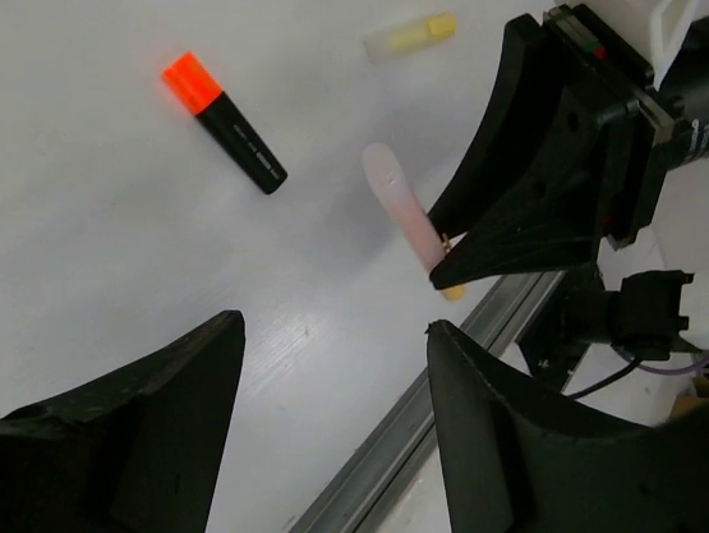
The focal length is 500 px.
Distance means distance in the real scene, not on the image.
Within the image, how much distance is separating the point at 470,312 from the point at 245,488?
0.276 m

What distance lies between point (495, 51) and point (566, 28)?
39.7 cm

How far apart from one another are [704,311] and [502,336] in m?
0.187

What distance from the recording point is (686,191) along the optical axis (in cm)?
72.7

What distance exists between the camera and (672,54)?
174 millimetres

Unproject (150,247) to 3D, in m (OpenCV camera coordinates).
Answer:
(-0.128, -0.012, 0.312)

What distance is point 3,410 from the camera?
261 millimetres

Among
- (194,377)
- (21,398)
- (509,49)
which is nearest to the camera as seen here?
(194,377)

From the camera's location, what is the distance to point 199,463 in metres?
0.109

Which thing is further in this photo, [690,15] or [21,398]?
[21,398]

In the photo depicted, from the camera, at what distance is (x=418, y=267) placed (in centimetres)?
46.2

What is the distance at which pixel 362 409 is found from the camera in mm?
413

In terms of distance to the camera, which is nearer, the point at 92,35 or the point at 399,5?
the point at 92,35

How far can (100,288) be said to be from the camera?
0.961 ft

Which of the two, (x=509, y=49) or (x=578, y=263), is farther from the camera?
(x=578, y=263)

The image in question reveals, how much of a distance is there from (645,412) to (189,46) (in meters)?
0.790

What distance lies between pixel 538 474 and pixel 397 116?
16.82 inches

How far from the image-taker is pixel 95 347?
0.290 meters

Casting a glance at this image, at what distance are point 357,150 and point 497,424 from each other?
36.9 cm

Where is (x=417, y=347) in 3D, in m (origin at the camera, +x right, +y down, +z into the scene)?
(0.057, 0.073, 0.456)

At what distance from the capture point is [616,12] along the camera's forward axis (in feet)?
0.583

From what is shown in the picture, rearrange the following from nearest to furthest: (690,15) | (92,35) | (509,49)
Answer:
(690,15) < (509,49) < (92,35)

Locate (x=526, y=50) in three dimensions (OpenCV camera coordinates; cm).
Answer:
(6.9, -8.6, 19.9)
